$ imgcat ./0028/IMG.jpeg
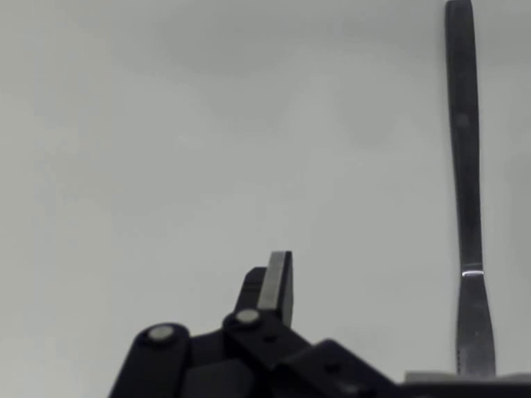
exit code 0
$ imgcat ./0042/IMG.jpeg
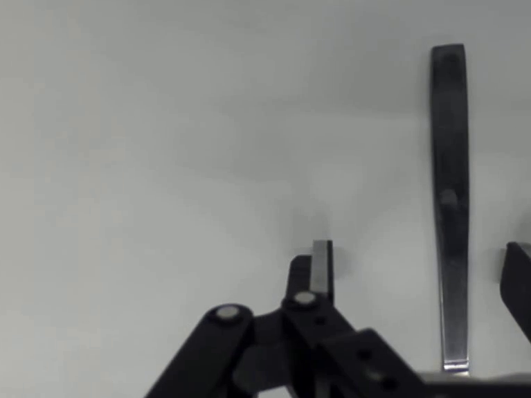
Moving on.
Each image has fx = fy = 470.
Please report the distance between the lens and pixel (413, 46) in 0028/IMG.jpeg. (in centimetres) About 18.6 centimeters.
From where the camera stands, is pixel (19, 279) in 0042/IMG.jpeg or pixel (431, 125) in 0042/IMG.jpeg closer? Pixel (431, 125) in 0042/IMG.jpeg, I think.
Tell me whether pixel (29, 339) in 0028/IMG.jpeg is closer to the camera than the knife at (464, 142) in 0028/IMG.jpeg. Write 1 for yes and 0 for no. 0
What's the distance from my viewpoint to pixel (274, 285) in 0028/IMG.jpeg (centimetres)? That's 13.1 centimeters.
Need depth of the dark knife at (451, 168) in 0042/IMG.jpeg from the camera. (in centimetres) It's roughly 14.7 centimeters from the lens.
